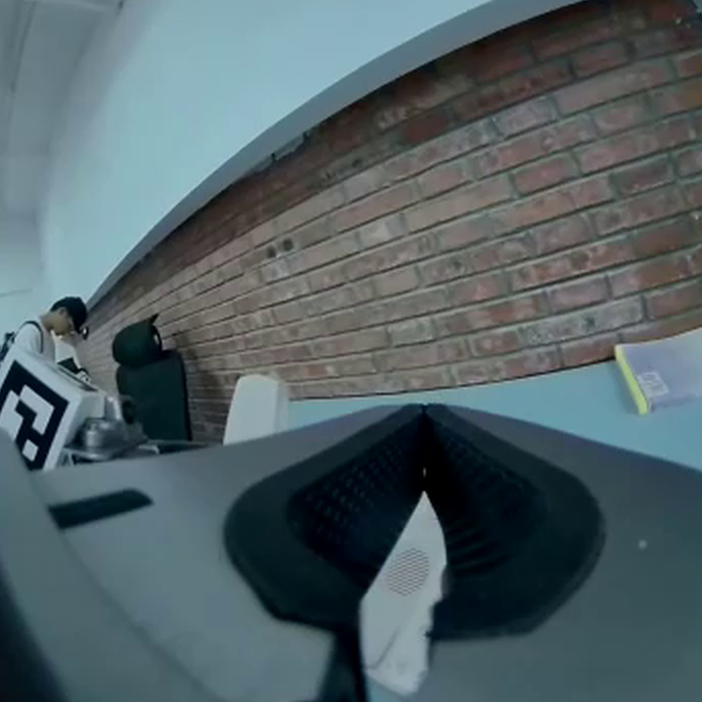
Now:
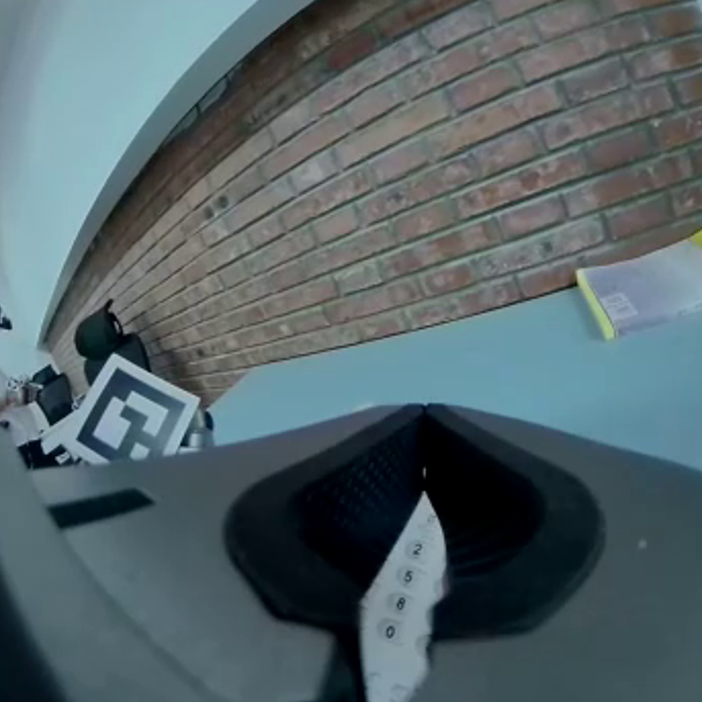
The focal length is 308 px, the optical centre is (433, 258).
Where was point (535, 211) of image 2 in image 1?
[581, 289]
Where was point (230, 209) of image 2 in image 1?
[293, 253]
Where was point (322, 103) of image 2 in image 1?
[395, 171]
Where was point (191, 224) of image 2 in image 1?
[251, 259]
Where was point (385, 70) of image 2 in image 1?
[457, 149]
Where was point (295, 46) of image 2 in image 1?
[374, 114]
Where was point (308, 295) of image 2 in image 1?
[359, 342]
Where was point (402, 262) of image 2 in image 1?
[454, 324]
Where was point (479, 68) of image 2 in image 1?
[542, 157]
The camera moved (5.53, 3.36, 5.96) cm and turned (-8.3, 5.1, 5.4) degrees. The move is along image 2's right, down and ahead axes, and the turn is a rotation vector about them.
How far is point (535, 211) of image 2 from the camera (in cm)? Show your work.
In image 1: (581, 289)
Lens distortion: too large to triangulate
Depth ≈ 50.8 cm
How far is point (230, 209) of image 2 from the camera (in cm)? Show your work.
In image 1: (293, 253)
Lens distortion: too large to triangulate
Depth ≈ 66.6 cm
